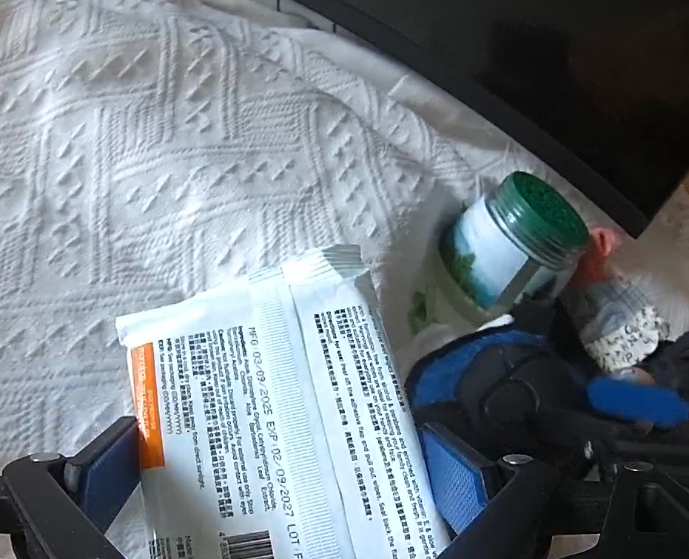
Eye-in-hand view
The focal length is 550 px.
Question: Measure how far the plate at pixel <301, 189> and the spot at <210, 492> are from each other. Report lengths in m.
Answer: not in this picture

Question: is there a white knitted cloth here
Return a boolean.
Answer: true

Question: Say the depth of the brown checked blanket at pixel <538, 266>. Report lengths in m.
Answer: no brown checked blanket in this image

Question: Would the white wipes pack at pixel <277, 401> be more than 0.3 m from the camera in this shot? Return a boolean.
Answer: false

